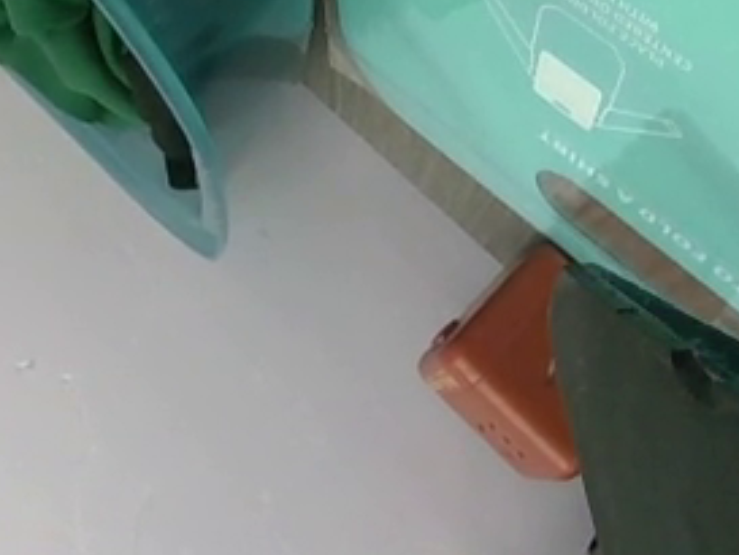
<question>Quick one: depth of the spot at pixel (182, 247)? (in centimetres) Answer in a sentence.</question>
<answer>Relative to the camera, the spot at pixel (182, 247) sits at a depth of 44.9 centimetres.</answer>
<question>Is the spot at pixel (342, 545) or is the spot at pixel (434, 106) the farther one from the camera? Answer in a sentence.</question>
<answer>Of the spot at pixel (342, 545) and the spot at pixel (434, 106), the more distant from the viewpoint is the spot at pixel (342, 545).</answer>
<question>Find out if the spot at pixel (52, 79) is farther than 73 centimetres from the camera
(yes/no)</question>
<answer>no</answer>
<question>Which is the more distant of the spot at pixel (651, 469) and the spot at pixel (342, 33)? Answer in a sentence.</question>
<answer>Of the spot at pixel (651, 469) and the spot at pixel (342, 33), the more distant from the viewpoint is the spot at pixel (342, 33).</answer>
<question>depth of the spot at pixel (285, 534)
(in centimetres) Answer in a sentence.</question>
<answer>As far as I can tell, the spot at pixel (285, 534) is 42.9 centimetres from the camera.</answer>
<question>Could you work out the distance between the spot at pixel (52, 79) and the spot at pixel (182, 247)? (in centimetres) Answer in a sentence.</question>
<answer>Measured point to point, the spot at pixel (52, 79) and the spot at pixel (182, 247) are 8.9 centimetres apart.</answer>
